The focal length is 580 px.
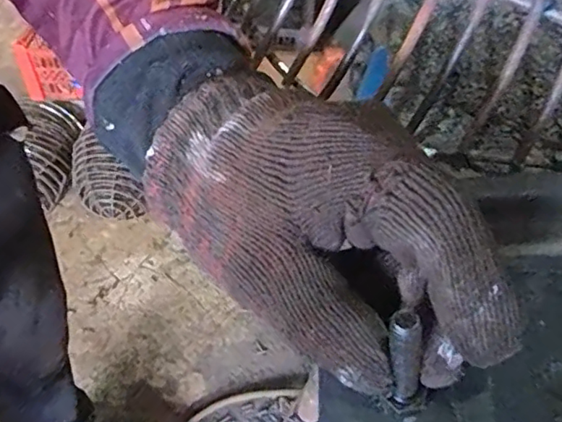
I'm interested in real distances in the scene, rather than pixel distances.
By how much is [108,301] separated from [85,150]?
0.365m

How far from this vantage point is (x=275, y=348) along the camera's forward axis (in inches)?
46.27

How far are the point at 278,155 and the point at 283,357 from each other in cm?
102.1

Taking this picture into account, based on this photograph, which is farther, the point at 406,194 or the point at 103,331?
the point at 103,331

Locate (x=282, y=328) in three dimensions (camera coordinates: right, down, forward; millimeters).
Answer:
(0, 40, 198)

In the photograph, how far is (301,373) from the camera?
3.721ft

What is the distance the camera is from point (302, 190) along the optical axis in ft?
0.613

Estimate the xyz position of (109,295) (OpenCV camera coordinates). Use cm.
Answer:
(-37.1, 18.3, 123.8)

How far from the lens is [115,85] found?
0.799ft

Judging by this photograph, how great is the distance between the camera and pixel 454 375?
197mm

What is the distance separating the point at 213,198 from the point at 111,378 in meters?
1.021

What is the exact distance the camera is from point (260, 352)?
3.850 ft

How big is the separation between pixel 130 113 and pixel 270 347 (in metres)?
0.988

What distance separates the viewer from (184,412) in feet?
3.574

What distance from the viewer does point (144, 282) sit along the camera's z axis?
126.4cm

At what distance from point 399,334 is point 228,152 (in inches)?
3.33

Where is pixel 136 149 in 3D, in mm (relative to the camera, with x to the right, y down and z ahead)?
(-61, -26, 243)

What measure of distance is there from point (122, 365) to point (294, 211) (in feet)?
3.430

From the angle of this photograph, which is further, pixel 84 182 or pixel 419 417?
pixel 84 182

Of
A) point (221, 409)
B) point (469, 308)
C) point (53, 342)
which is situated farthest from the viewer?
point (221, 409)

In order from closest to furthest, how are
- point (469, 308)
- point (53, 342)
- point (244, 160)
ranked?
point (469, 308), point (244, 160), point (53, 342)

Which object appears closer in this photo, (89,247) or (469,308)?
(469,308)

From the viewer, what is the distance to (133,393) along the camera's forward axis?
1104 mm
